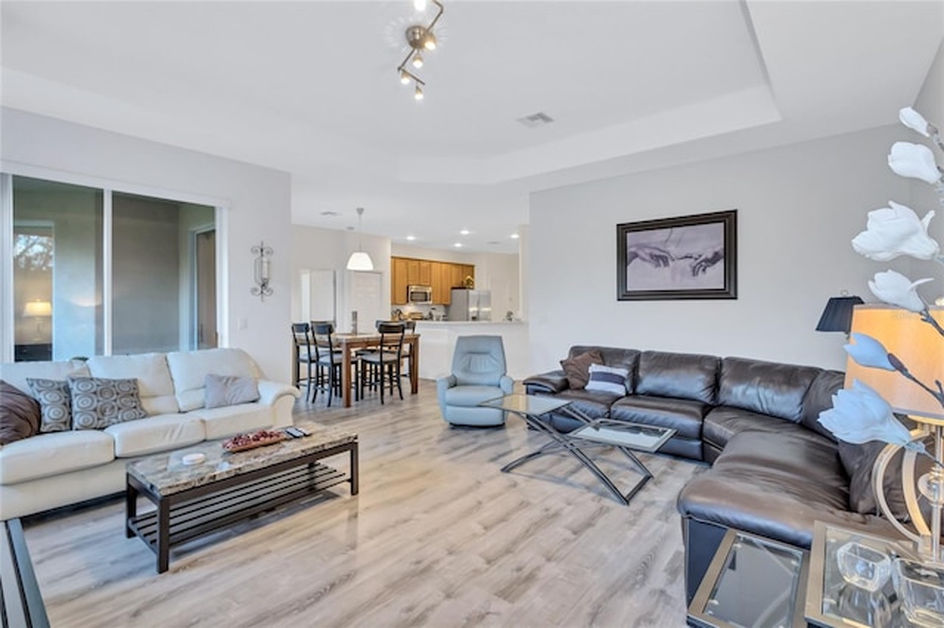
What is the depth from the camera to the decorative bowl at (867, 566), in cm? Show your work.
Opposite edges: (835, 556), (891, 575)
True size parallel to the image plane ≈ 15.1 cm
Apparent size = sqrt((891 - 835)^2 + (575 - 556)^2) = 59 px
Focal length ≈ 460 px
Depth = focal length * true size / apparent size = 460 * 15.1 / 59 = 117.7 cm
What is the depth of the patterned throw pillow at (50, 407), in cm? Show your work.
Opposite edges: (48, 378), (48, 433)
True size parallel to the image plane ≈ 35.7 cm
Apparent size = 433 - 378 = 55 px
Depth = focal length * true size / apparent size = 460 * 35.7 / 55 = 298.6 cm
